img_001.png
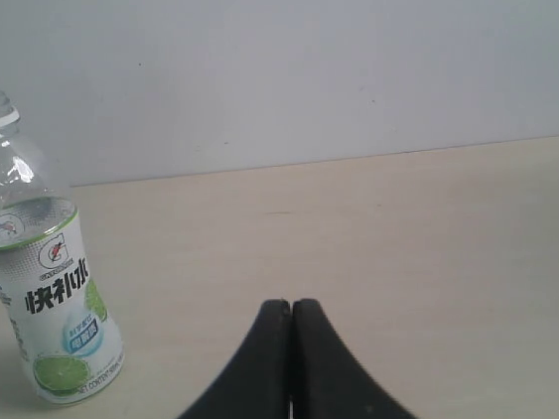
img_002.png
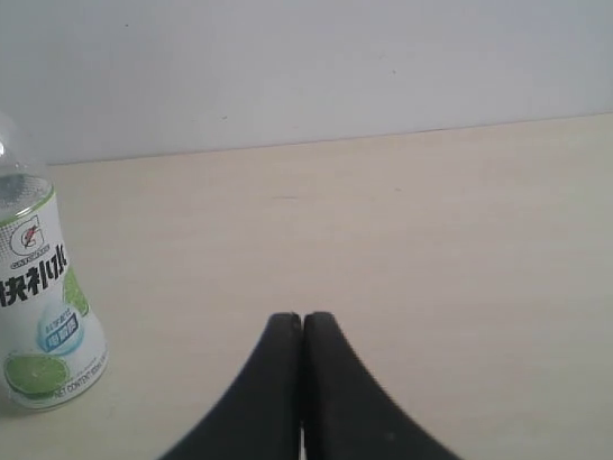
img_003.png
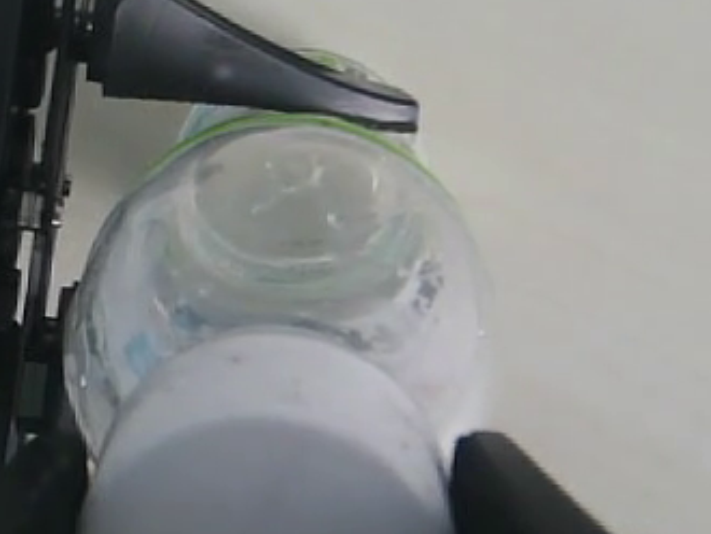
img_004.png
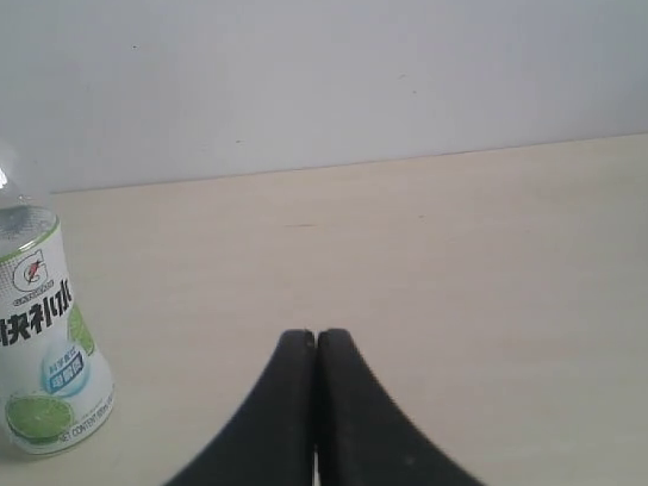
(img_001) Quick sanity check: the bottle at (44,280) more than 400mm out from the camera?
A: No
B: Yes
A
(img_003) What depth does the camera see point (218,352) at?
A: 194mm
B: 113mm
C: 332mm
B
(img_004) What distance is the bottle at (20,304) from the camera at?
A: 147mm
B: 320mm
B
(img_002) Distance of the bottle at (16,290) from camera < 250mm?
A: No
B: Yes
A
